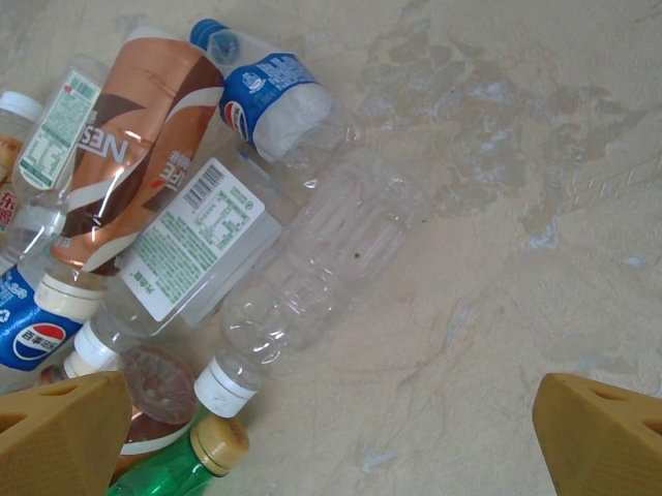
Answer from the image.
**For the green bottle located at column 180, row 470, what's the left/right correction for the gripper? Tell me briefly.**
It comes to 7.9 centimeters to the left.

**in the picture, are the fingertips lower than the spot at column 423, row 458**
No.

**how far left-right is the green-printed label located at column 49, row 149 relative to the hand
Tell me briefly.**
Best guess: 18.0 centimeters to the left.

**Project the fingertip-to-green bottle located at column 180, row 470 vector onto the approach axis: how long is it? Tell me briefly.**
About 6.6 centimeters.

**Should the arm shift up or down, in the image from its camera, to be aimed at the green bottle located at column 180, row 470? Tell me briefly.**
Down.

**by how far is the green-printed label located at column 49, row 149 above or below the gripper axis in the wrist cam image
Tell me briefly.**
Shift 1.2 centimeters up to line up.

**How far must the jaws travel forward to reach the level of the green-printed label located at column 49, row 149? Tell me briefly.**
Estimated 18.6 centimeters.

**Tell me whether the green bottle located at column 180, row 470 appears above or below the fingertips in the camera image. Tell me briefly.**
In the camera image, the green bottle located at column 180, row 470 is below the fingertips.

